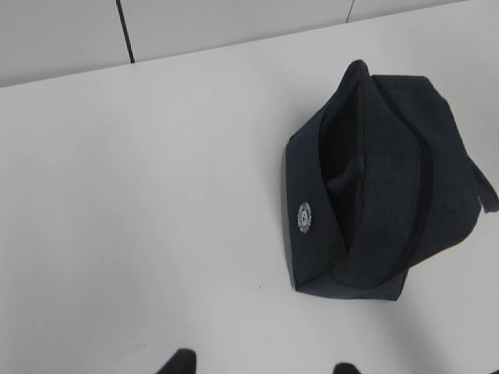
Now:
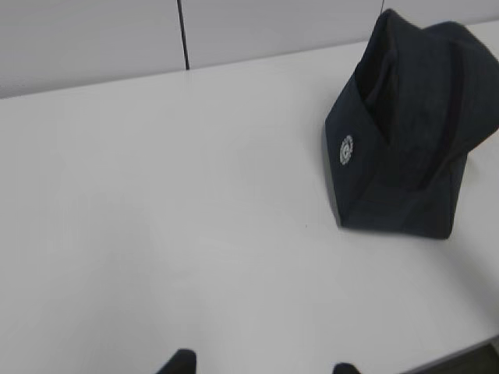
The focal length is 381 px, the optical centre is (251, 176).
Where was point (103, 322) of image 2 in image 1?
out of view
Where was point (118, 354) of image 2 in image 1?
out of view
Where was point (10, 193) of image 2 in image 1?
out of view
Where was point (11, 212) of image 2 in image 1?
out of view
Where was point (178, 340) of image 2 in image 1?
out of view
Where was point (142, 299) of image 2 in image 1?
out of view
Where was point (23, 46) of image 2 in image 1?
out of view
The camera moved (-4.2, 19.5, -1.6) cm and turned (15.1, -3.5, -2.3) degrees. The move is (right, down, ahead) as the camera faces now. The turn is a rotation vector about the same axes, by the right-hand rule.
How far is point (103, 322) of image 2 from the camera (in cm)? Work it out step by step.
Same point in image 1: out of view, so can't triangulate
Estimated depth ~ 35.5 cm
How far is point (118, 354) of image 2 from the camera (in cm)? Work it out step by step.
Same point in image 1: out of view, so can't triangulate
Estimated depth ~ 33.7 cm
